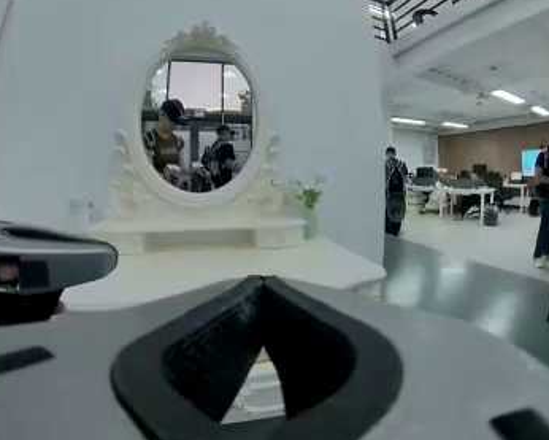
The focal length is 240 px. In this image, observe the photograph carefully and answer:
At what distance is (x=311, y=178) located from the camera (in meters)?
0.89

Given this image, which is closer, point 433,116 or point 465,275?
point 465,275

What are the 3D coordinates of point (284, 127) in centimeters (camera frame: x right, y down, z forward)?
(4.4, -36.8, 91.3)

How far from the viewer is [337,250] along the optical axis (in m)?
0.85

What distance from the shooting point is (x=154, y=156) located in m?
0.82

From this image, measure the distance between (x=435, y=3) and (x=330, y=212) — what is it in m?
3.60

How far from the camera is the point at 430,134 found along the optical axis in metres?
5.20

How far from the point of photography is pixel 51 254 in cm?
12.5

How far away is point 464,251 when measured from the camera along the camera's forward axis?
9.099 ft

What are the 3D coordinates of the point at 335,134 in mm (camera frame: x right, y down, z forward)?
(279, -375, 1009)

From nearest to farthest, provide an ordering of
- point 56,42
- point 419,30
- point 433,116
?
point 56,42 < point 419,30 < point 433,116

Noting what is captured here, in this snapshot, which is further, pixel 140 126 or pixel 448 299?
pixel 448 299

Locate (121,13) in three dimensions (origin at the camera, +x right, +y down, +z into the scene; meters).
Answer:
(-0.616, -0.783, 0.611)

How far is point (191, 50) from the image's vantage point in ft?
2.42

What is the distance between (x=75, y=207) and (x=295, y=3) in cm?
128.0

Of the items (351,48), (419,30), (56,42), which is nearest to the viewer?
(56,42)

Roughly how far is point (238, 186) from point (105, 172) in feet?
1.66

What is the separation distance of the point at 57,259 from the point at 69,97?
927 millimetres

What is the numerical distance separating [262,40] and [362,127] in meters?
0.62

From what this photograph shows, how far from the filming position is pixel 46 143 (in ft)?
2.12

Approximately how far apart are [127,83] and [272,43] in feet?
2.02

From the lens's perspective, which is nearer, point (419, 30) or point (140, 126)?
point (140, 126)

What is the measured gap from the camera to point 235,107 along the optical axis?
882mm
